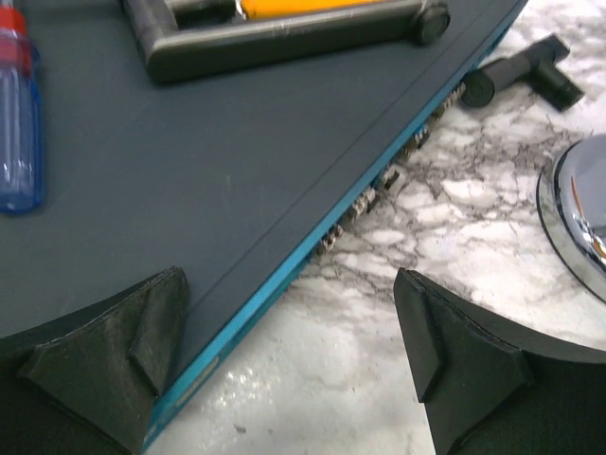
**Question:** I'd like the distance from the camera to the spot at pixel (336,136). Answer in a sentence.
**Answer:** I'd say 209 mm.

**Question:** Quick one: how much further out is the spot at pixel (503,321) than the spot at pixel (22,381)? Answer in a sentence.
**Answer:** The spot at pixel (503,321) sits 25 mm further back.

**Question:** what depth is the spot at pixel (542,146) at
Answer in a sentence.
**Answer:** The camera is 288 mm from the spot at pixel (542,146).

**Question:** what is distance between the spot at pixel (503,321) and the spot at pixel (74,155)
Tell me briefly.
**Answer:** About 196 mm, straight-line.

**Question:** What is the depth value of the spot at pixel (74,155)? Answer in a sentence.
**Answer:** It's 181 mm away.

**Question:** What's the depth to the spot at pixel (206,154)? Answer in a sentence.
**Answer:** I'd estimate 192 mm.

